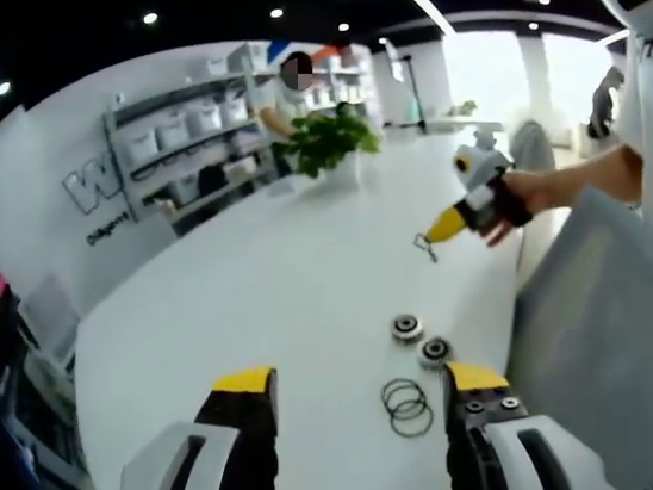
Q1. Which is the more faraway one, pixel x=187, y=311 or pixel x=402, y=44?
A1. Pixel x=402, y=44.

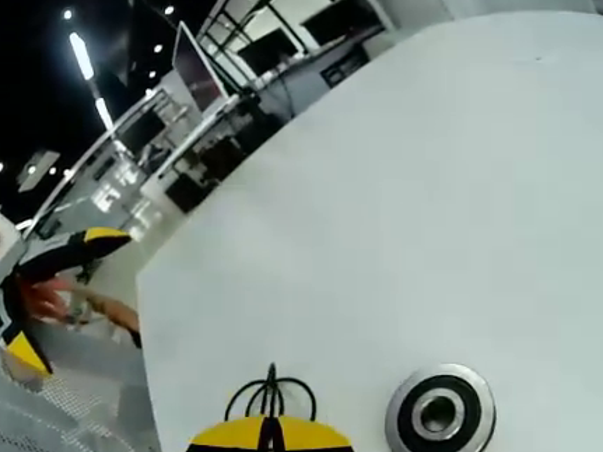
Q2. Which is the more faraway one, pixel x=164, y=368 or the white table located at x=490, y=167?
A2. Pixel x=164, y=368.

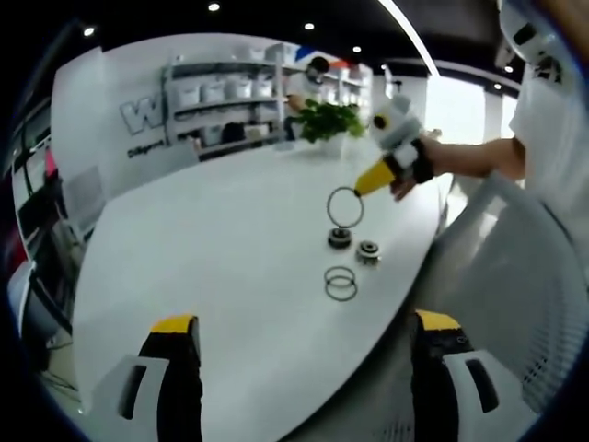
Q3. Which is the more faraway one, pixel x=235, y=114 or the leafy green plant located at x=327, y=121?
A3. Pixel x=235, y=114.

